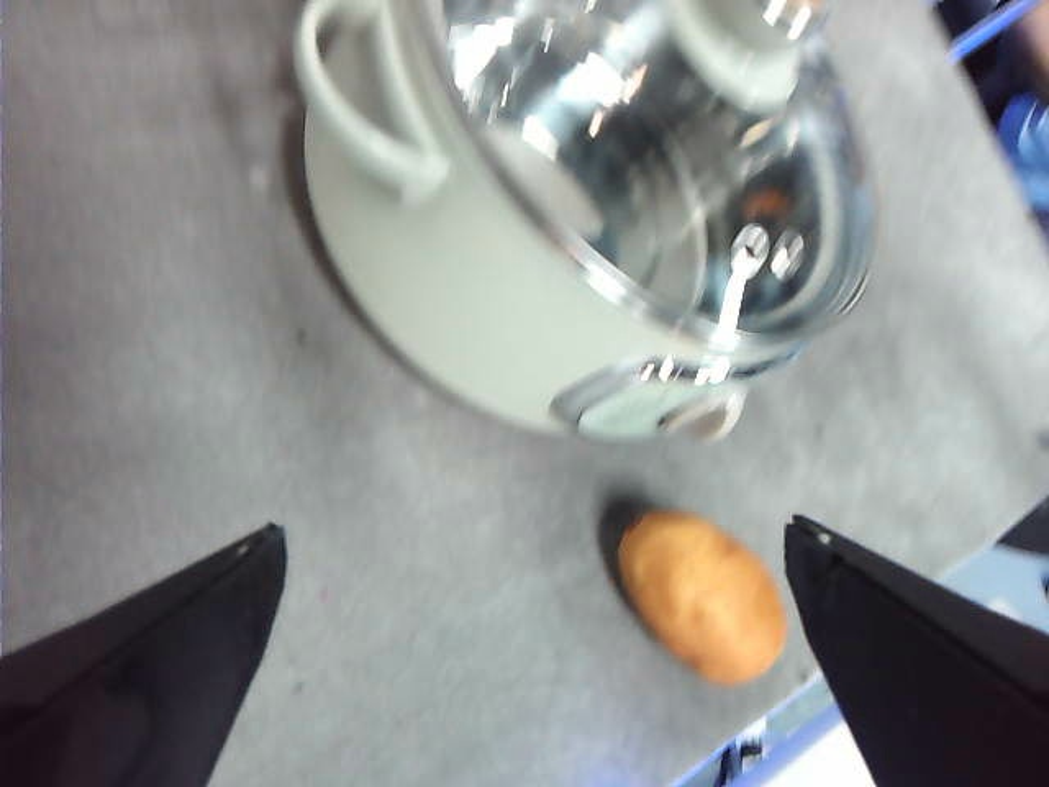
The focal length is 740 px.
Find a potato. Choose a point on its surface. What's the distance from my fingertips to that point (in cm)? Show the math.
Where the fingertips would meet: pixel (536, 544), depth ≈ 13.3 cm
Potato: pixel (703, 595), depth ≈ 36.0 cm
Forward = object depth - fingertip depth = 36.0 - 13.3 = 22.7 cm
Right of the fingertips ≈ 8.1 cm
Down from the fingertips ≈ 7.0 cm
Distance = √(forward² + right² + down²) = √(22.7² + 8.1² + 7.0²) = 25.1 cm
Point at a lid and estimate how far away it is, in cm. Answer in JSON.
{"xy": [656, 148], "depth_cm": 43.2}
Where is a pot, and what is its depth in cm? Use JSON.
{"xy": [477, 313], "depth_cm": 27.9}
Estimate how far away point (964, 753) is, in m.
0.088
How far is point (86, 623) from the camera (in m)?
0.094
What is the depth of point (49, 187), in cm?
29.6
